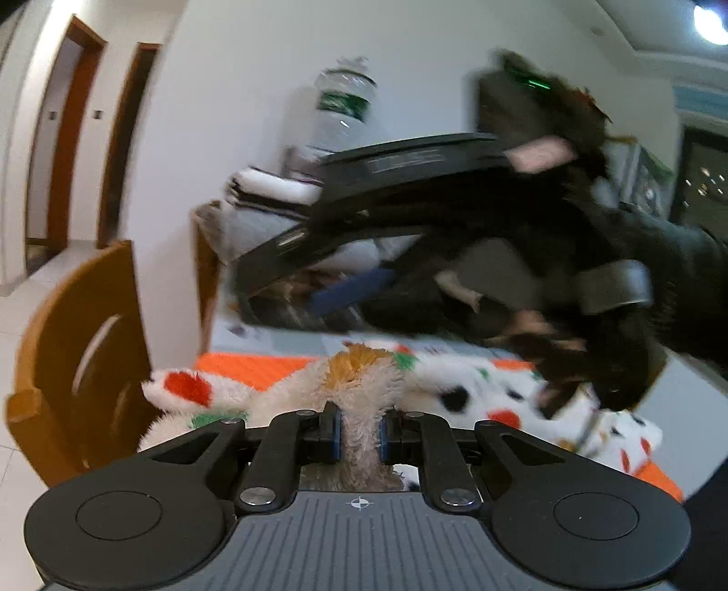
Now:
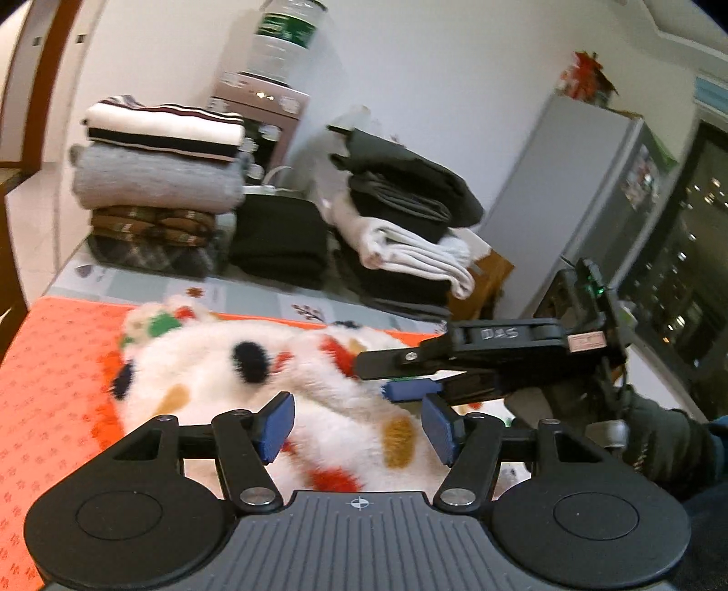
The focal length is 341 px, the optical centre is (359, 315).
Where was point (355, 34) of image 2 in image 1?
[397, 102]
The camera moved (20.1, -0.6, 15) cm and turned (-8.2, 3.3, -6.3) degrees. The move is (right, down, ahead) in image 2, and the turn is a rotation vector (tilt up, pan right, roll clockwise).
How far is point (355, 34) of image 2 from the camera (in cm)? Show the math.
Match in image 1: (397, 102)
Lens distortion: too large to triangulate
Estimated depth ≈ 87.4 cm
